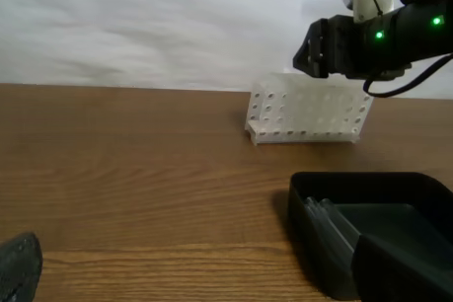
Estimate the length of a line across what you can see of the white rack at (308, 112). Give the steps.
True size ~ 18.7 cm
Edge pixels: (248, 109), (369, 109)
Apparent size = 369 - 248 = 121 px
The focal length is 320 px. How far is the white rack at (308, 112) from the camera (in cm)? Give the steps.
Distance from the camera = focal length * true size / apparent size = 320 * 18.7 / 121 = 49.5 cm
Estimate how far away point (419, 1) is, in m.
0.291
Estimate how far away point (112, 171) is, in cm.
39.8
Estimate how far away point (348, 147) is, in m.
0.503
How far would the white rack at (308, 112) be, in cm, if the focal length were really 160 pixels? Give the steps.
Distance from the camera = focal length * true size / apparent size = 160 * 18.7 / 121 = 24.7 cm
